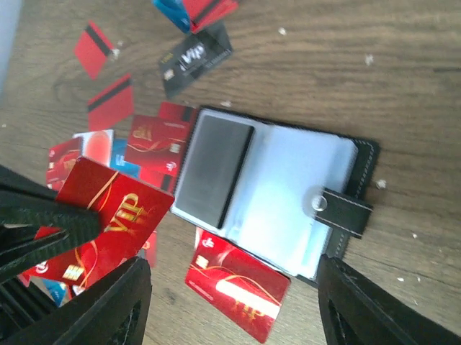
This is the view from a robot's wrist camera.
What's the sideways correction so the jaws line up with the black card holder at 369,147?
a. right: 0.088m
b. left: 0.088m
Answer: a
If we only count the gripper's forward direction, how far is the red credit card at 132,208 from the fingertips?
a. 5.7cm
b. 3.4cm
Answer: a
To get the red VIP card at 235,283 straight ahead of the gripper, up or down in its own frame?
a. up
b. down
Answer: b
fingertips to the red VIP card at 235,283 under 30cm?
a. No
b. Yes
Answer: b
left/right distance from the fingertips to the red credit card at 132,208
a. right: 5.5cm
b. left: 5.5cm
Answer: b
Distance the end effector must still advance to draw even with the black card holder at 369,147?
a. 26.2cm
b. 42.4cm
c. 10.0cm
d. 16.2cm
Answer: c
